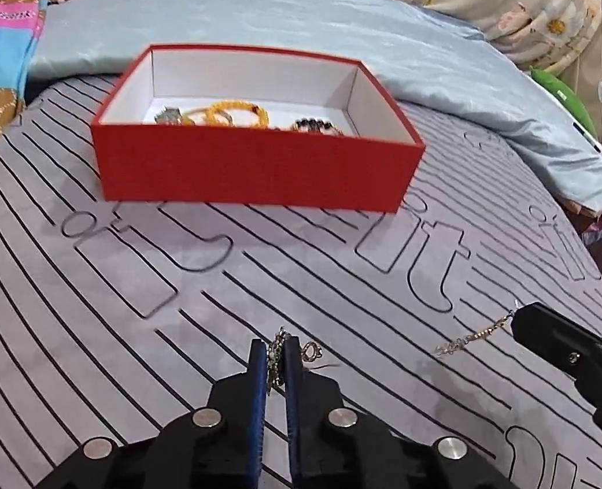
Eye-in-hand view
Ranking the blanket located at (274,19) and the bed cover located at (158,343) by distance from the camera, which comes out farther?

The blanket.

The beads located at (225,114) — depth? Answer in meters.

0.335 m.

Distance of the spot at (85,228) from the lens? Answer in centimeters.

20.9 cm.

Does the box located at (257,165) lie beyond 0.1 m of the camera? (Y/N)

Y.

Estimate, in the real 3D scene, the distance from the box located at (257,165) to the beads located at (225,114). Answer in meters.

0.140 m.

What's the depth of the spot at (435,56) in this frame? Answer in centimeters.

62.0 cm.

